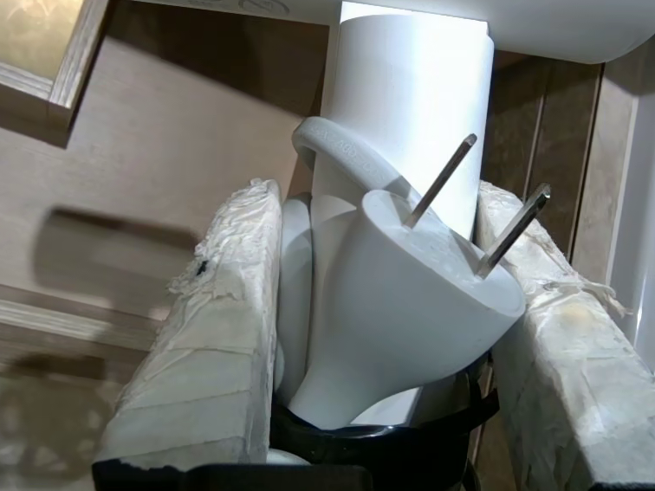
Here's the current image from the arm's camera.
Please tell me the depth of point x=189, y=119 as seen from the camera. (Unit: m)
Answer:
0.634 m
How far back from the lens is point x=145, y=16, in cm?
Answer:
61.1 cm
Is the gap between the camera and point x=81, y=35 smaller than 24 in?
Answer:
Yes
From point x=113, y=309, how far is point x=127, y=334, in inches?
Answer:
4.3 in
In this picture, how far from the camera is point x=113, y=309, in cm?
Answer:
59.3 cm
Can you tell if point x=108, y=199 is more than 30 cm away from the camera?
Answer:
Yes
